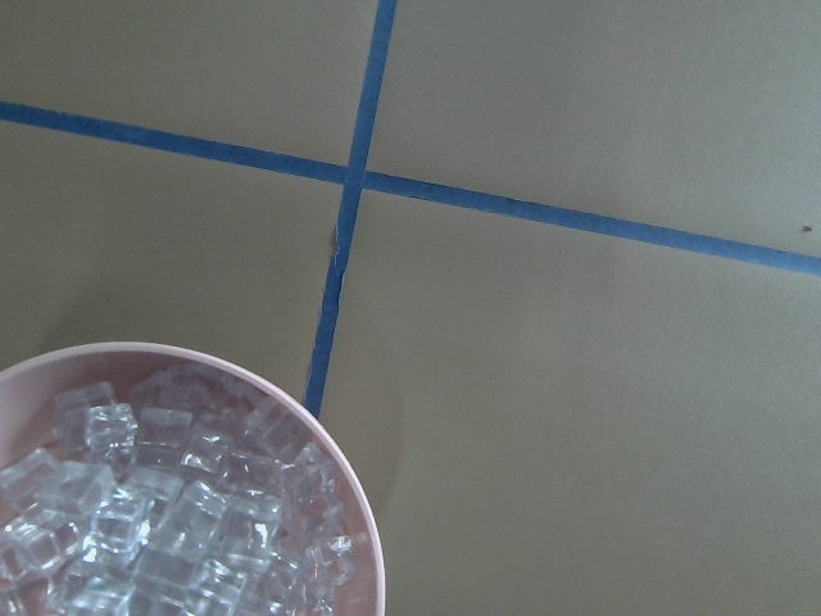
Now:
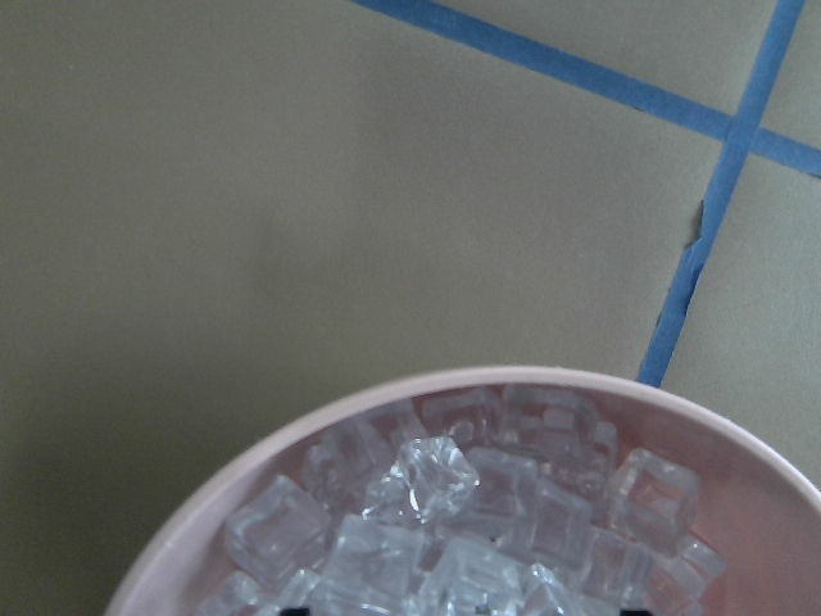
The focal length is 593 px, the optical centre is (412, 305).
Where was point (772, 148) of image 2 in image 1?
[378, 183]
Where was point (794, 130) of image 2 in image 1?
[392, 168]
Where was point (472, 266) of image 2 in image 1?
[182, 293]
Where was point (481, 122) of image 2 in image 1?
[172, 197]
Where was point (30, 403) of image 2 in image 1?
out of view
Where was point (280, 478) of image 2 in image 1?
[34, 447]
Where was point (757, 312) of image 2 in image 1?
[390, 297]
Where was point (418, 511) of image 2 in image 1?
[110, 452]
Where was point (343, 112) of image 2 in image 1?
[78, 204]
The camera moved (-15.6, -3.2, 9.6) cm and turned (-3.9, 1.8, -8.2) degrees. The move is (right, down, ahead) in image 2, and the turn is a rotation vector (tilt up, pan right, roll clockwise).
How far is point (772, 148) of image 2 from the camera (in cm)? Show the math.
In image 1: (378, 183)
Lens distortion: small
Without the rotation = (378, 183) rotated by (3.9, -1.8, 8.2) degrees = (380, 135)
Shift in x = 380 - 772 = -392 px
Pixels from centre = 380 - 412 = -32 px
Depth = (focal length * move right - pixels from centre * move ahead) / shift = (593 * (-15.6) - (-32) * 9.6) / (-392) = (-9250.8 - (-307.2)) / (-392) = -8943.6 / (-392) = 22.8 cm
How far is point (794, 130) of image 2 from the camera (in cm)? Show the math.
In image 1: (392, 168)
Lens distortion: small
Without the rotation = (392, 168) rotated by (3.9, -1.8, 8.2) degrees = (396, 122)
Shift in x = 396 - 794 = -398 px
Pixels from centre = 396 - 412 = -16 px
Depth = (focal length * move right - pixels from centre * move ahead) / shift = (593 * (-15.6) - (-16) * 9.6) / (-398) = (-9250.8 - (-153.6)) / (-398) = -9097.2 / (-398) = 22.9 cm
